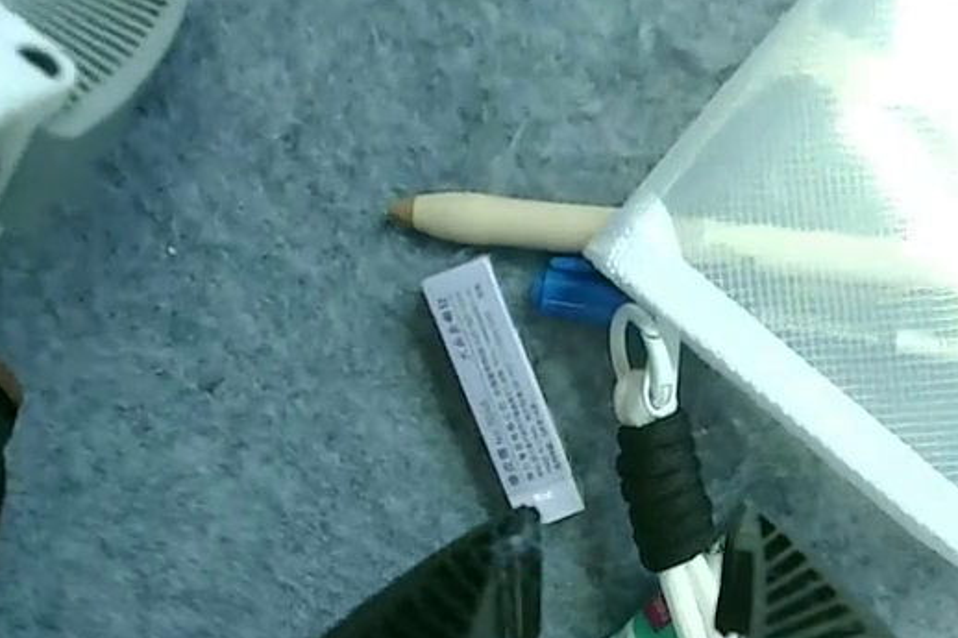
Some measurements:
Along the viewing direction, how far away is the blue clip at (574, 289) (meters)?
0.181
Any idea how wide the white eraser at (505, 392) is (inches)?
0.6
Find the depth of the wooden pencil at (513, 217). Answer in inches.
7.0
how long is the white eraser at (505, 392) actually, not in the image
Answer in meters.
0.059
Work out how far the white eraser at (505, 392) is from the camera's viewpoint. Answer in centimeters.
17.9
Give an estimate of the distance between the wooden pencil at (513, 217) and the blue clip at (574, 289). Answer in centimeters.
2.0
